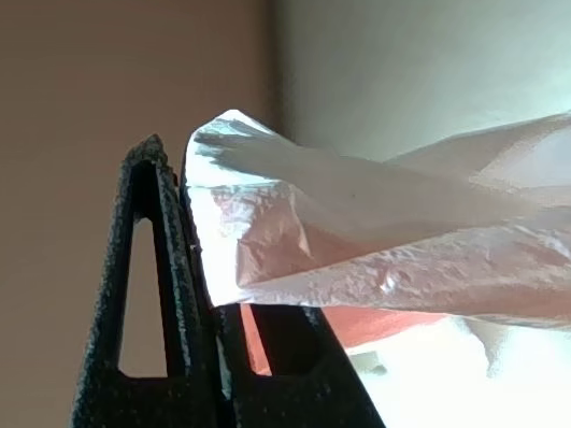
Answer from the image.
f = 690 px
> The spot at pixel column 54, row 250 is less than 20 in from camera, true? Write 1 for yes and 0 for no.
0
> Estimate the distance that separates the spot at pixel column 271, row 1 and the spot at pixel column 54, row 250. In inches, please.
24.1 in
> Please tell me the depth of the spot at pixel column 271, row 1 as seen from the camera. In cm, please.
Approximately 126.2 cm.
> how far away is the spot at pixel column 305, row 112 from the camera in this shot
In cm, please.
Around 116.9 cm.
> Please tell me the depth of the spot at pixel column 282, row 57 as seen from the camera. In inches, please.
It's 48.7 in away.
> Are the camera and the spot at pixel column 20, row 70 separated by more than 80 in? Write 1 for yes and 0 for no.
0
